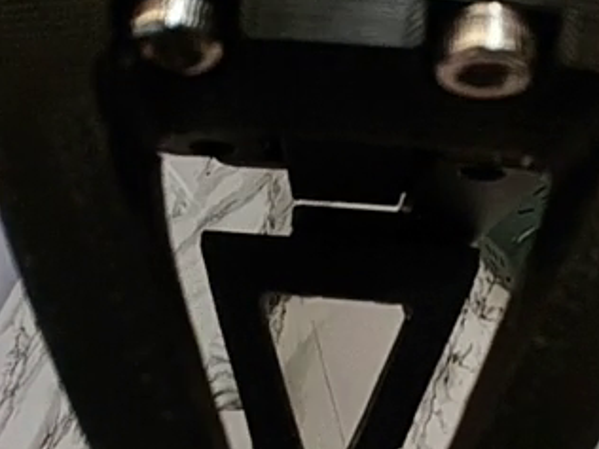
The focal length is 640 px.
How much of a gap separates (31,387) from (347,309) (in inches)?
11.94

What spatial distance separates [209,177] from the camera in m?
0.602

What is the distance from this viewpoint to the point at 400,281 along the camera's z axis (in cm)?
15.3

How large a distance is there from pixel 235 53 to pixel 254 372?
0.371 feet

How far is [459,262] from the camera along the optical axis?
0.153 m

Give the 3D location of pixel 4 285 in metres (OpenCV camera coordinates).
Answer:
(-0.333, 0.060, 0.670)

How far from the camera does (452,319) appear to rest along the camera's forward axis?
150 millimetres

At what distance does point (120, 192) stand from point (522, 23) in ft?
0.097

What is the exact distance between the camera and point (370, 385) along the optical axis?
0.350 m

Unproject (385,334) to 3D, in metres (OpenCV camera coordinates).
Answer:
(0.050, 0.065, 0.370)

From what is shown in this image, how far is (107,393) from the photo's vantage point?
0.045 meters

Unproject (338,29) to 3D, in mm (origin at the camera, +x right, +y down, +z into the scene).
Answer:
(2, -13, 42)

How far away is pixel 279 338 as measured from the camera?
1.351ft

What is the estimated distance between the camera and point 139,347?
0.044 m

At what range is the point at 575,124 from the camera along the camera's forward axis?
46mm

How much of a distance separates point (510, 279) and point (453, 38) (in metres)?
0.313

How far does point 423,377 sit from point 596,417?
107 millimetres
